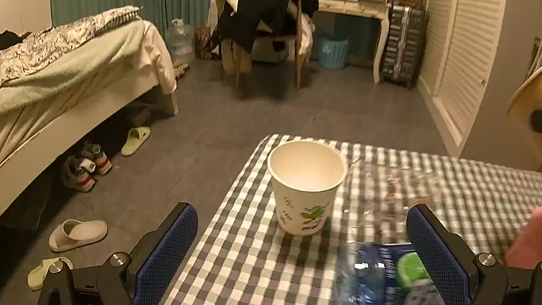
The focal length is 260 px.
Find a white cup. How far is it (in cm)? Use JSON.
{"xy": [307, 171], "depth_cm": 24.7}
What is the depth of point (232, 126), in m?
1.405
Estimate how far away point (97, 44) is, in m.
0.748
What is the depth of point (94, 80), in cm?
77.8
